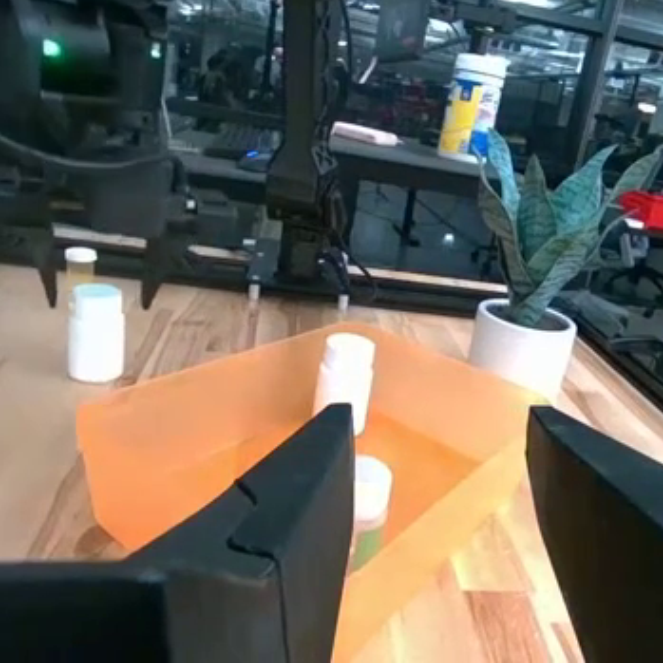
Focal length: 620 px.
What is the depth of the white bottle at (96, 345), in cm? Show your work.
True span ≈ 7.6 cm
Edges: (96, 284), (96, 382)
Span in the image = 382 − 284 = 98 px
Depth = focal length × true span / span in the image = 620 × 7.6 / 98 = 48.1 cm
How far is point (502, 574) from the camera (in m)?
0.35
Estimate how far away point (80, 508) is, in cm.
34.2
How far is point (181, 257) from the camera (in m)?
0.73
